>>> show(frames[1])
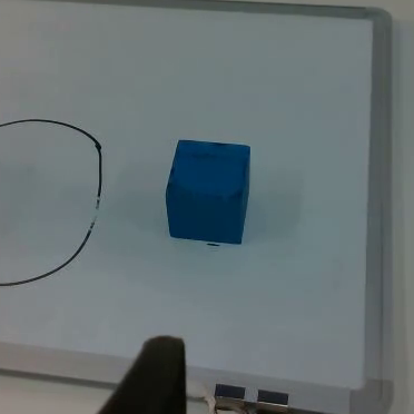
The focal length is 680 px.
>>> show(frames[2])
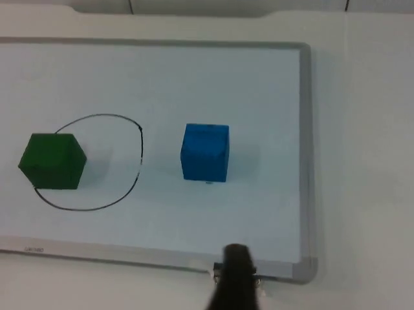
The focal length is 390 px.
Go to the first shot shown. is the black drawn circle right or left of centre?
left
